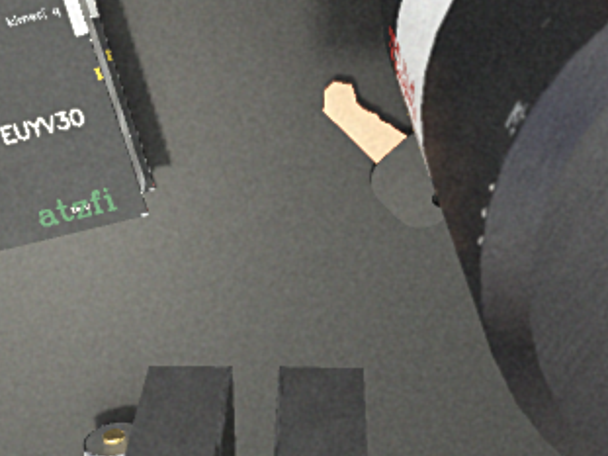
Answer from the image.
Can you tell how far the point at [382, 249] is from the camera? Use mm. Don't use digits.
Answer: Two hundred forty-two millimetres.
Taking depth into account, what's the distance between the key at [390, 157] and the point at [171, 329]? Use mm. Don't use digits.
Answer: Sixty-four millimetres.
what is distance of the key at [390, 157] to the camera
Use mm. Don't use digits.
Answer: Two hundred twenty-nine millimetres.
